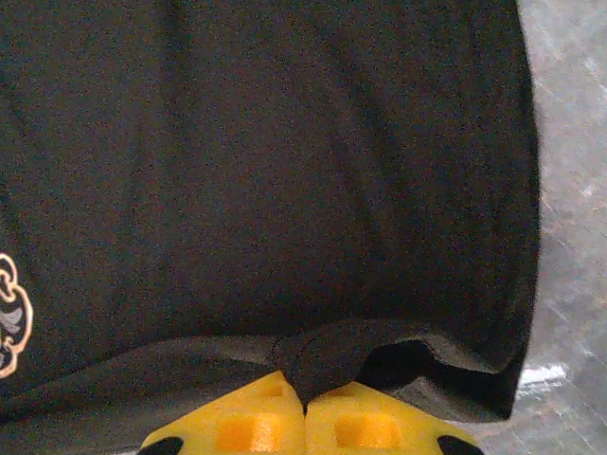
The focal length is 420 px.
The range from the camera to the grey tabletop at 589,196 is 0.124 m.
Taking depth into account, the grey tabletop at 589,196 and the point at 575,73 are 0.036 m apart.
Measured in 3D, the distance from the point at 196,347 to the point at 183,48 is 0.127 m.
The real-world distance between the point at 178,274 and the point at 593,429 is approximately 0.167 m.
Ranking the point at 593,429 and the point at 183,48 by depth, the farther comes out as the point at 183,48.
